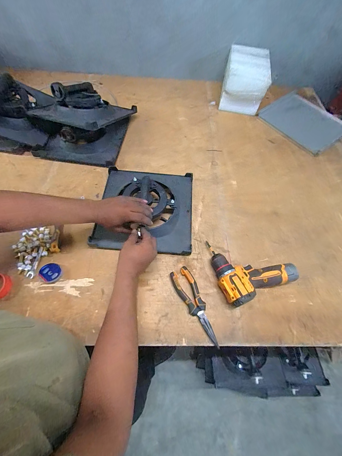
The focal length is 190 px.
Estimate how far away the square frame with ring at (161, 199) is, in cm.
59.1
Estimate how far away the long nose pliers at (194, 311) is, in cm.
49.6
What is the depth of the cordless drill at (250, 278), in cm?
53.3
